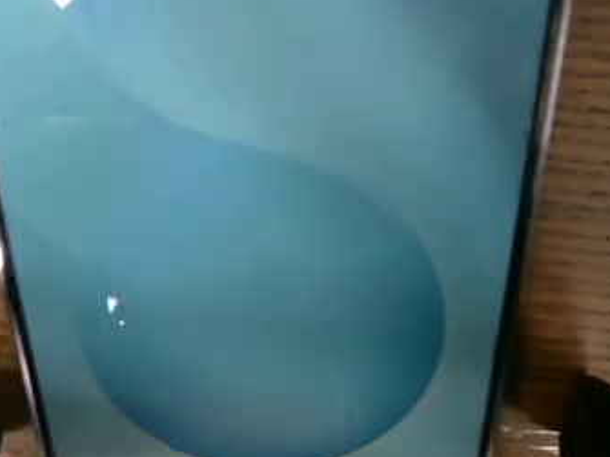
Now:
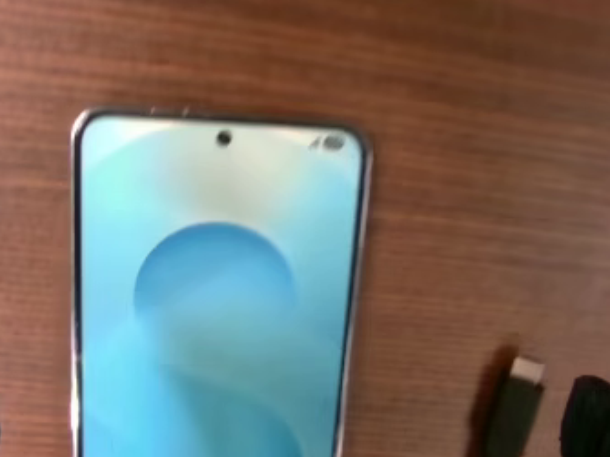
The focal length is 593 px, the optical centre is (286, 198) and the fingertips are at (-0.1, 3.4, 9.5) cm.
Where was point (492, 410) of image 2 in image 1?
out of view
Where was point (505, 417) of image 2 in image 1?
out of view
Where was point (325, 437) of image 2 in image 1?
[493, 257]
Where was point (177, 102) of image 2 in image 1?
out of view
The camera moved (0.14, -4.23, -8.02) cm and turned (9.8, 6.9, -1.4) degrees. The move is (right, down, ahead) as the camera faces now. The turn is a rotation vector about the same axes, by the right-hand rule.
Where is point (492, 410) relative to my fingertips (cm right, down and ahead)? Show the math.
Same point in image 1: out of view, so can't triangulate
Estimated depth: about 16.7 cm
Right of the camera = (x - centre x) * depth / focal length = (492 - 286) * 16.7 / 593 = 5.8 cm
Down from the camera = (y - centre y) * depth / focal length = (410 - 198) * 16.7 / 593 = 6.0 cm
From the fingertips = (right, down, depth) - fingertips = (5.8, 6.0, 16.7) - (-0.1, 3.4, 9.5) = (5.9, 2.6, 7.2) cm
Between the fingers? no
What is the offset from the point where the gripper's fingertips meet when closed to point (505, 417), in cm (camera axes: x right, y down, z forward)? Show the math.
Same point in image 1: out of view, so can't triangulate
Estimated depth: about 16.4 cm
Right of the camera = (x - centre x) * depth / focal length = (505 - 286) * 16.4 / 593 = 6.1 cm
Down from the camera = (y - centre y) * depth / focal length = (417 - 198) * 16.4 / 593 = 6.1 cm
From the fingertips = (right, down, depth) - fingertips = (6.1, 6.1, 16.4) - (-0.1, 3.4, 9.5) = (6.2, 2.7, 6.9) cm
Between the fingers? no
